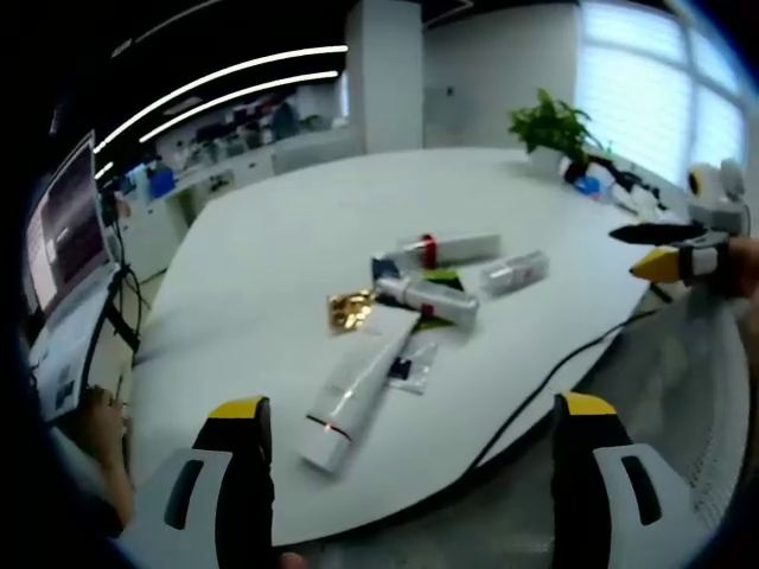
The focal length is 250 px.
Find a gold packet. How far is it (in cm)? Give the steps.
Pixel: (349, 308)
Edge pixels: (328, 316), (370, 308)
Apparent span = √((370 - 328)² + (316 - 308)²) = 43 px
Real span ≈ 5.3 cm
Distance from the camera = focal length · real span / apparent span = 250 · 5.3 / 43 = 30.8 cm
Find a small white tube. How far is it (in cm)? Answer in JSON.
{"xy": [346, 400], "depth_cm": 19.1}
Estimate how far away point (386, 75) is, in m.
1.924
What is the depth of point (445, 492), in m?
0.153
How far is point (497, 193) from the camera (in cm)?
63.2
